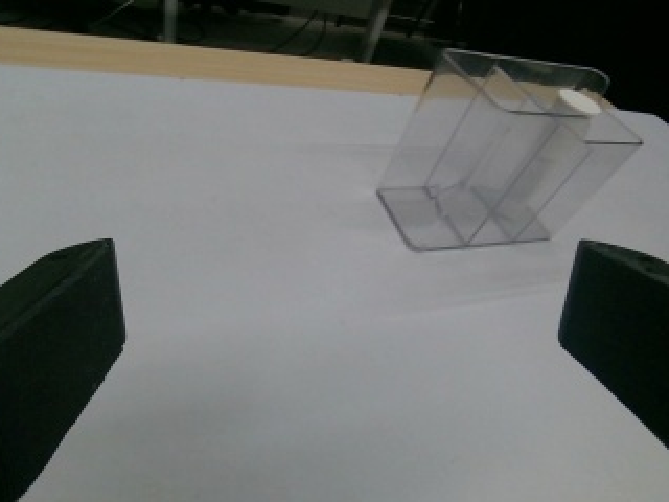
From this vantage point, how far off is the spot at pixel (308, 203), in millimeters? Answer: 286 mm
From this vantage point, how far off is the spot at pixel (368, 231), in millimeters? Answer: 285 mm
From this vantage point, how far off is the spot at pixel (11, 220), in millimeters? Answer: 213 mm
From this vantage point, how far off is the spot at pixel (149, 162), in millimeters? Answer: 270 mm
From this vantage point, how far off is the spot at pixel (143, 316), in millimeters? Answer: 201 mm
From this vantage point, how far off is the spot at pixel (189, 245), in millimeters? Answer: 236 mm
